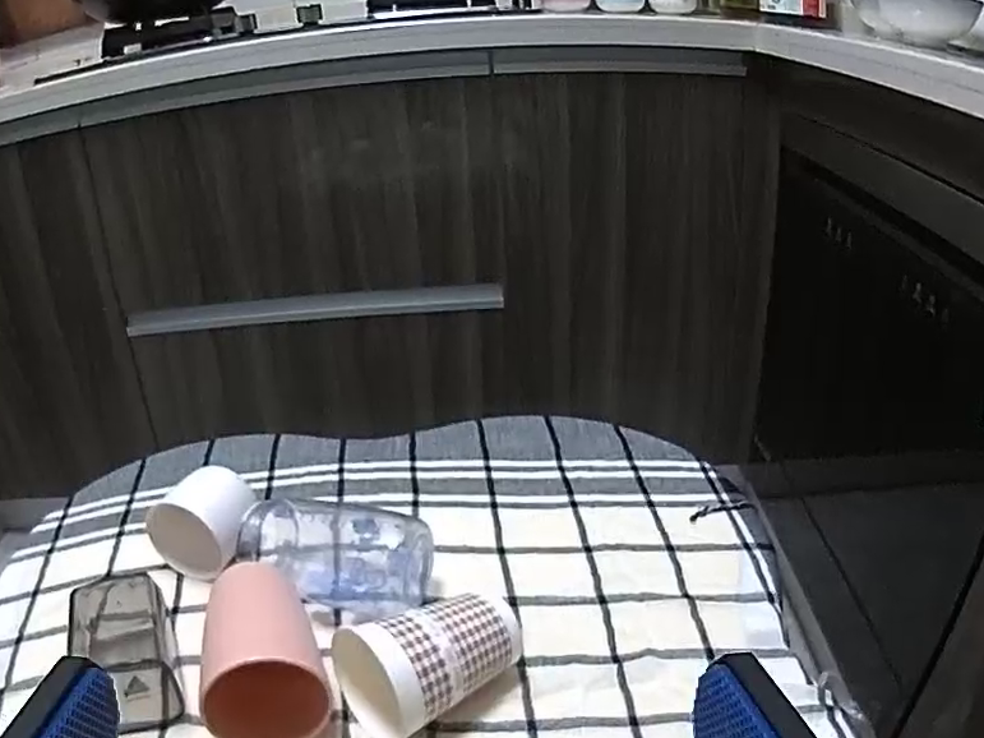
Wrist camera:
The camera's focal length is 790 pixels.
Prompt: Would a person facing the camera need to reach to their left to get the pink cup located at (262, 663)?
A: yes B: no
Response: B

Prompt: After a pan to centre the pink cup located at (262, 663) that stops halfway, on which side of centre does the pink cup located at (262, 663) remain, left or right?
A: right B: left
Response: B

